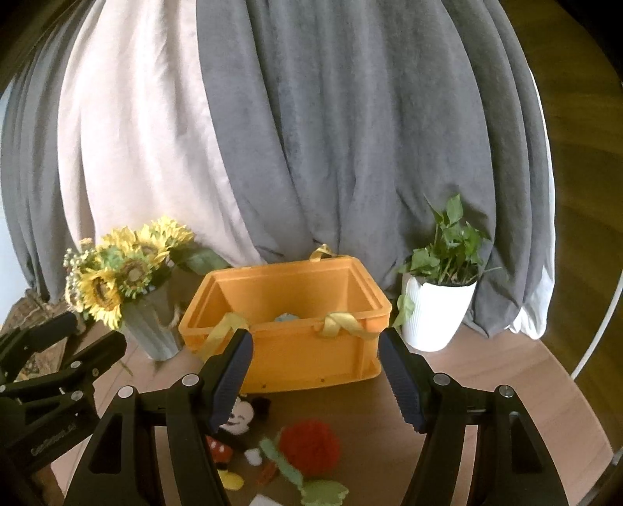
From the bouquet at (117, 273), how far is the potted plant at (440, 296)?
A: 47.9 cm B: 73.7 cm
A

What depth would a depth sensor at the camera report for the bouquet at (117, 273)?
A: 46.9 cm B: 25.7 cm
B

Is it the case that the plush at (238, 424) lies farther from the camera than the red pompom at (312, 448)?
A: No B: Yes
B

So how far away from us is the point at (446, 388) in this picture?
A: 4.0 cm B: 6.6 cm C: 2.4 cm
B

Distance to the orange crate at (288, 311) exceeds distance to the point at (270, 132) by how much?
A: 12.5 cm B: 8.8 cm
A

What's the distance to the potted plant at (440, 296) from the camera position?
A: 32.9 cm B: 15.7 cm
A

